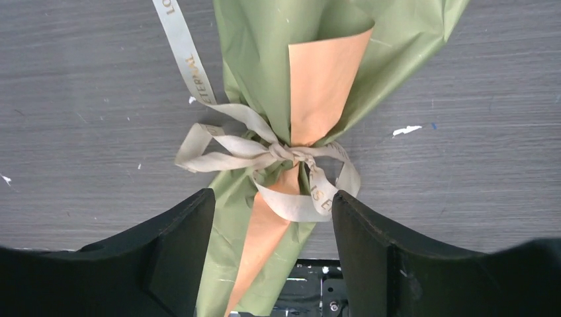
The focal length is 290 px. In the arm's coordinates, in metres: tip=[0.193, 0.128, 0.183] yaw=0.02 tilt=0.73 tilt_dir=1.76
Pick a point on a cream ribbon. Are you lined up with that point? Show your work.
Cream ribbon: at (278, 155)
Spot straight below the gripper: (292, 163)
Offset right in the picture ≈ -0.010 m
Offset up in the picture ≈ 0.009 m
Picture right, in the arm's axes = (cos(yaw), sin(yaw)) = (cos(0.02), sin(0.02)) = (1.000, 0.020)
Picture up, in the arm's axes = (-sin(yaw), cos(yaw)) = (-0.020, 1.000)
Move = offset right × picture right + offset up × picture up = -0.010 × (1.000, 0.020) + 0.009 × (-0.020, 1.000) = (-0.010, 0.009) m
Goal = tip + move = (0.193, 0.128) + (-0.010, 0.009) = (0.183, 0.137) m
Distance to move = √((-0.010)² + 0.009²) = 0.013 m
Lined up (within 0.02 m)? 0.013 < 0.02, so yes
